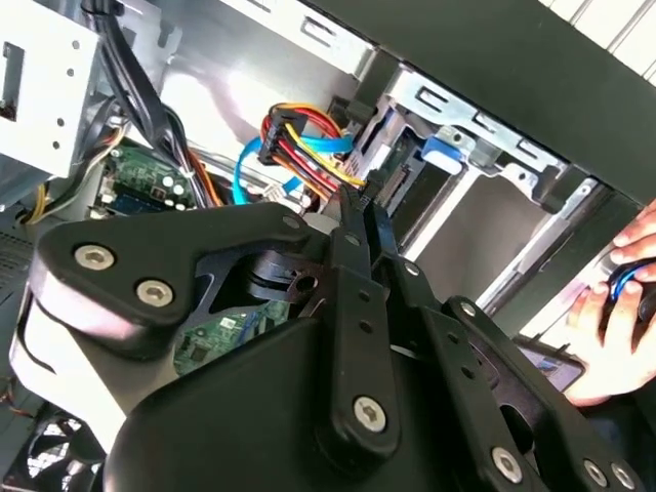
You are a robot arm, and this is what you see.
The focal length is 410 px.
- The metal drive cage at pixel <482, 154> — depth?
- About 17.3 centimetres.
- Where along the depth axis is pixel <381, 445>, counting from the camera?
- About 6.0 centimetres.
- Looking from the camera, how much further away is pixel <538, 171> than pixel <35, 285>?
- About 10.6 centimetres.
- Tell me the distance between the camera and pixel <27, 129>.
- About 15.4 centimetres.
- Depth of pixel <375, 122> from the viewer?
- About 21.3 centimetres.
- is pixel <477, 401> further away than 4 centimetres from cam
- Yes.
